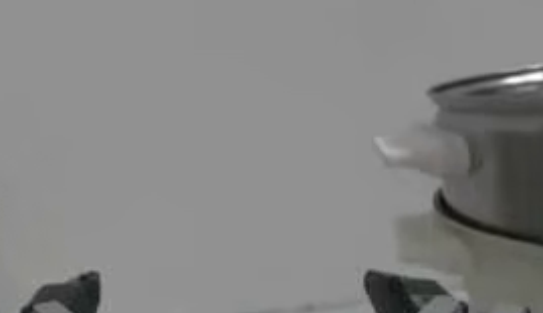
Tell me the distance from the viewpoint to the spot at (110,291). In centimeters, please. 68.3 centimeters
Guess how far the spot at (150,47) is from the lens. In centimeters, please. 65.0 centimeters
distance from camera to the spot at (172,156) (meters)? 0.668 meters
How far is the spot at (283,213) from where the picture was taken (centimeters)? 68.5 centimeters
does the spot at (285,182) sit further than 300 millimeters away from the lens Yes
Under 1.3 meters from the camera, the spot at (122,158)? Yes
